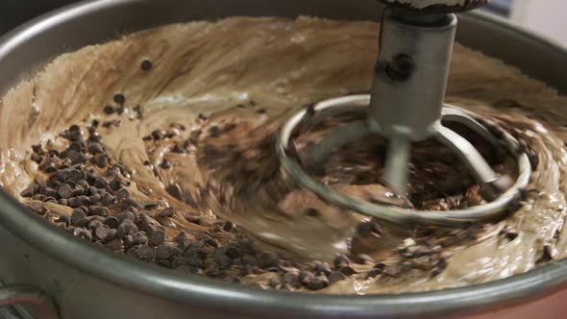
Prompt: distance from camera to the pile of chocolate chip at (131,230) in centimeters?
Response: 77.1cm or so.

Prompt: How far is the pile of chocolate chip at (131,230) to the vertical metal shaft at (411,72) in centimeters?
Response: That's roughly 23.2cm.

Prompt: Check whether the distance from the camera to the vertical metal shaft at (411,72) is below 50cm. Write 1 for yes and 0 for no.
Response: 0

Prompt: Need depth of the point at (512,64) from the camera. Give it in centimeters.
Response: Roughly 97.3cm from the viewpoint.

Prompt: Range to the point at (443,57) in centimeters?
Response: It's 80.2cm away.

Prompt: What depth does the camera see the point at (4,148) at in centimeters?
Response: I'd estimate 84.7cm.

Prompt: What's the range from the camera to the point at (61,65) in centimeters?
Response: The depth is 91.0cm.

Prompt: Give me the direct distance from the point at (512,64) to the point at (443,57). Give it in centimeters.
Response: Close to 19.2cm.

